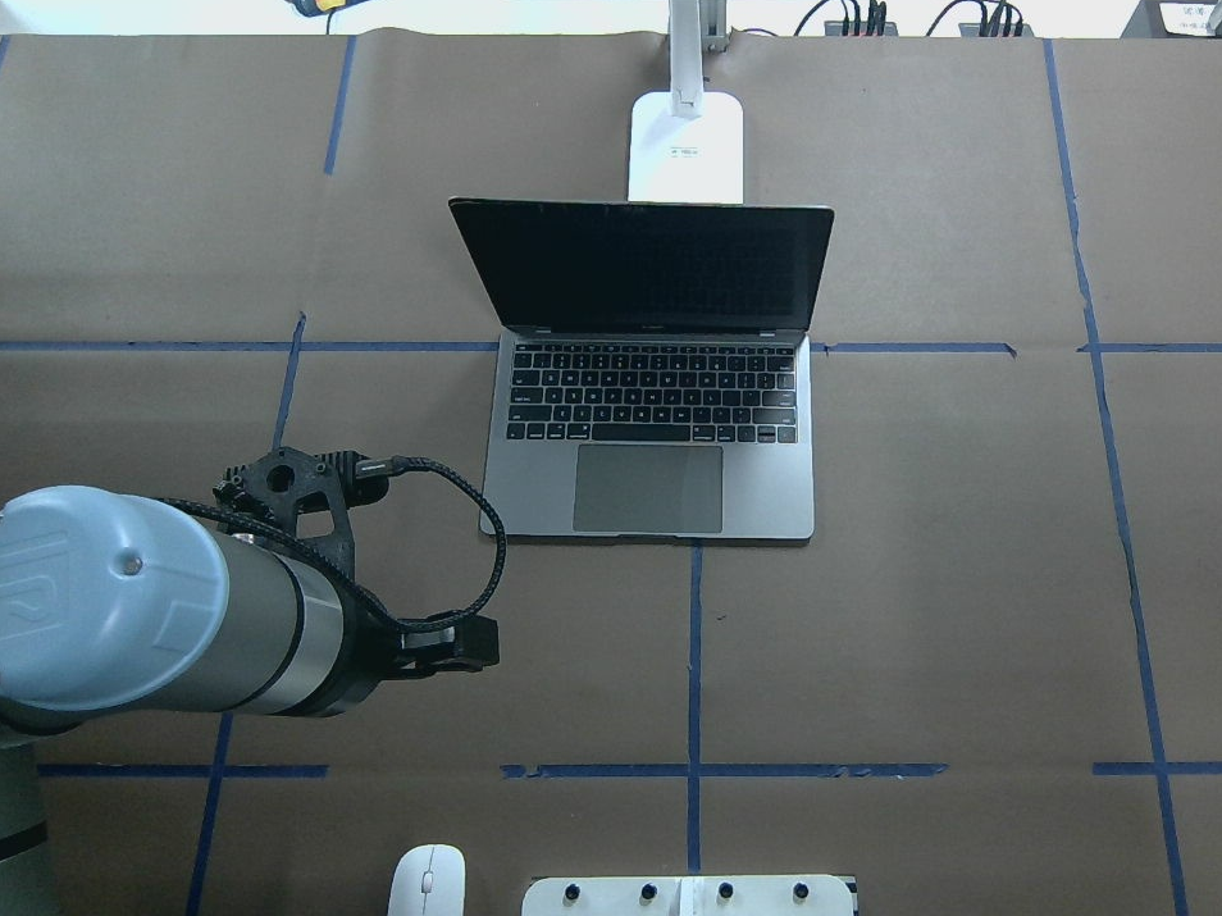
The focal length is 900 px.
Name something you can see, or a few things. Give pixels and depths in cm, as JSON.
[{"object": "silver grey laptop", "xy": [653, 373], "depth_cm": 87.7}, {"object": "white computer mouse", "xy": [428, 878], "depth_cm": 70.5}]
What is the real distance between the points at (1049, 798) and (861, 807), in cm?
16.0
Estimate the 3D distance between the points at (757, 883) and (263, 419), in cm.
61.9
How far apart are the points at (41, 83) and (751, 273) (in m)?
0.838
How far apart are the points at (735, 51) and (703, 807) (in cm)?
80.8
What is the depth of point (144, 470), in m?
0.850
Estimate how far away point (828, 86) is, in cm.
101.9
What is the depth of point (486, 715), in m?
0.771
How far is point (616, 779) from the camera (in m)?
0.756
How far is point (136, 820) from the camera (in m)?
0.736
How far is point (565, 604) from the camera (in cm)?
80.3
